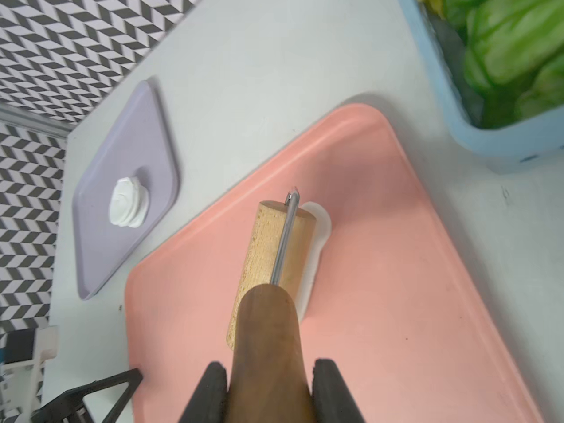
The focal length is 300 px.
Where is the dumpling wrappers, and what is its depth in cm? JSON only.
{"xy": [127, 208], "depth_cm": 41.0}
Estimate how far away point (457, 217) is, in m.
0.18
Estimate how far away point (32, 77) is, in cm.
58.7
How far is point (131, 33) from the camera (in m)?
0.50
